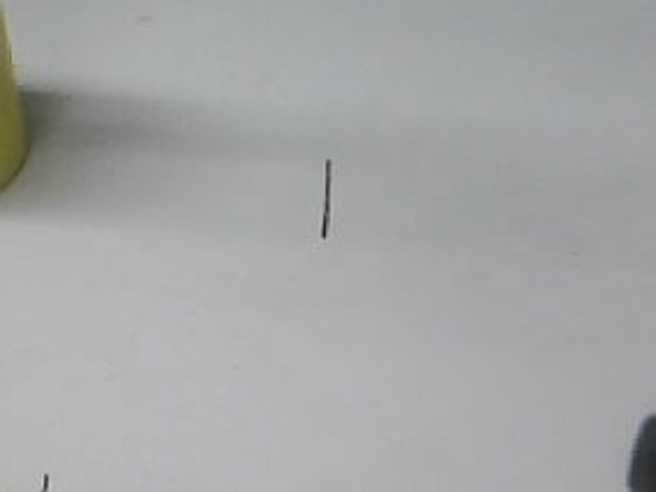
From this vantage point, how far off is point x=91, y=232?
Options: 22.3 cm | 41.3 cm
41.3 cm
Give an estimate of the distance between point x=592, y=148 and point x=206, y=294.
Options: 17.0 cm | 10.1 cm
17.0 cm
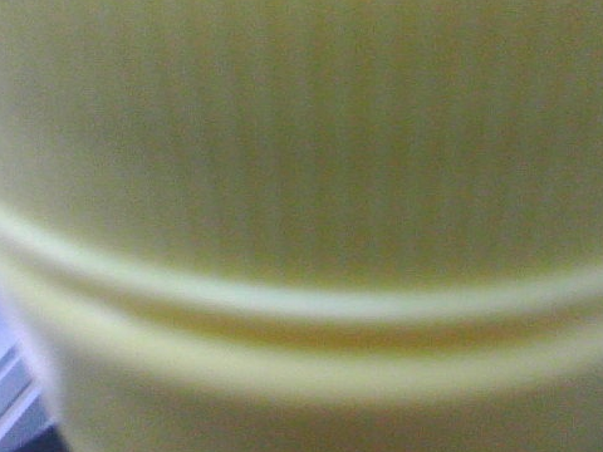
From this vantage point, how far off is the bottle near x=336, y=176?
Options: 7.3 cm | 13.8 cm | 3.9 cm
13.8 cm
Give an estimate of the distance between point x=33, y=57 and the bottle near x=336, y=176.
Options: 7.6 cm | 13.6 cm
7.6 cm
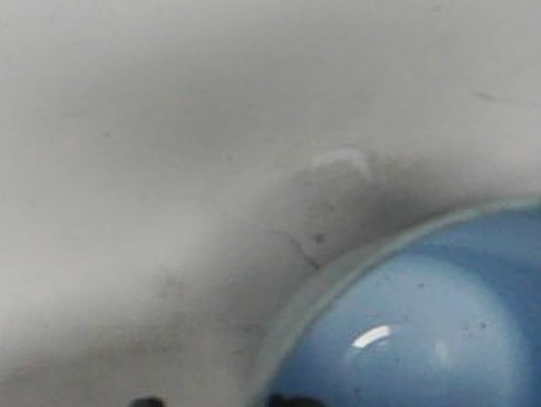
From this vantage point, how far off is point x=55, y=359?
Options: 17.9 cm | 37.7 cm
17.9 cm
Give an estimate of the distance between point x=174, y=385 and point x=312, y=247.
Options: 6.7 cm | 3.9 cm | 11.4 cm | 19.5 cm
3.9 cm
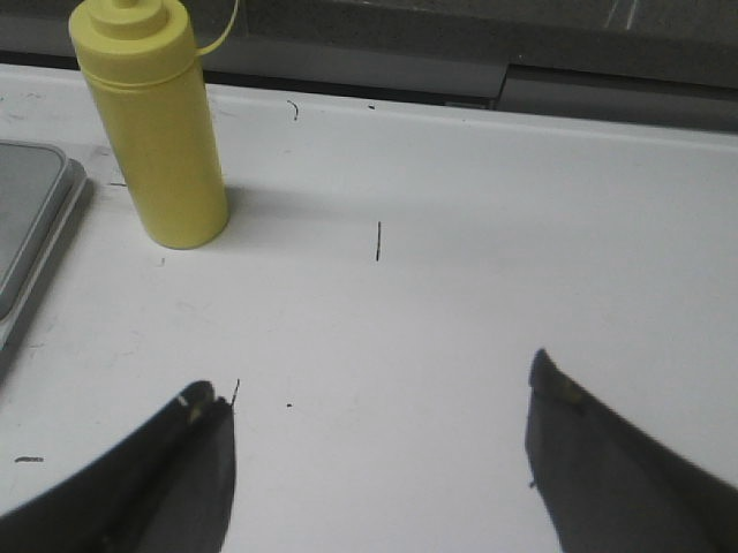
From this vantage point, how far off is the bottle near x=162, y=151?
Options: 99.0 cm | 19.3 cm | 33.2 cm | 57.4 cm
33.2 cm
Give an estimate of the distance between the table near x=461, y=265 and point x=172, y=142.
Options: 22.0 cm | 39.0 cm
22.0 cm
